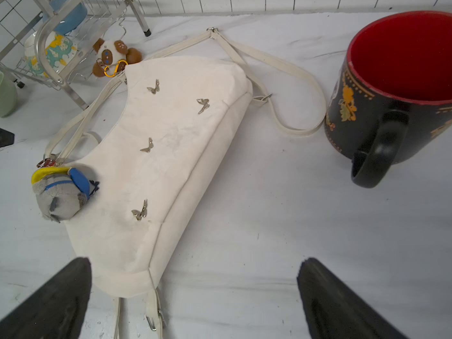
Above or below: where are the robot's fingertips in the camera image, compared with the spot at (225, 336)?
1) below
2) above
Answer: 2)
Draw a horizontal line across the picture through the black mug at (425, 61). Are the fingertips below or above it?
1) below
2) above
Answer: 1)
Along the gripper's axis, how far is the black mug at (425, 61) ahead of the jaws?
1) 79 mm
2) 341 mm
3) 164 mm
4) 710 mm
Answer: 3)
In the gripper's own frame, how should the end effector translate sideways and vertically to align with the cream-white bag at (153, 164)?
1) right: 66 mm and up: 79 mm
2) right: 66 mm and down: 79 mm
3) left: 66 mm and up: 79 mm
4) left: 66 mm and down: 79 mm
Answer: 4)
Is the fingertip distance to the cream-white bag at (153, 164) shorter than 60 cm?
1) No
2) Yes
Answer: 2)
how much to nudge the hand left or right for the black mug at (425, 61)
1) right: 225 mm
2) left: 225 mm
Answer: 1)
